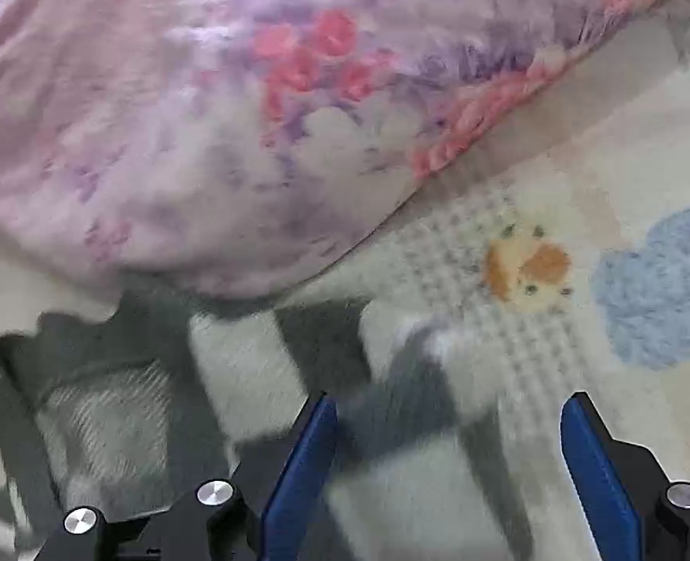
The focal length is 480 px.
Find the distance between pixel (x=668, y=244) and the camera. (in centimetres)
About 14.9 cm.
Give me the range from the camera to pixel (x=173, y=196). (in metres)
About 0.168 m.
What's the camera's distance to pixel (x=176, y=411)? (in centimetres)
About 19.9 cm.
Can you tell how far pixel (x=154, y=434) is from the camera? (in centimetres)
About 20.0 cm.
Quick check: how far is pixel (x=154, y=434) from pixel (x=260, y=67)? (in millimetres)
About 157 mm.
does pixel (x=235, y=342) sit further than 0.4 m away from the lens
No.
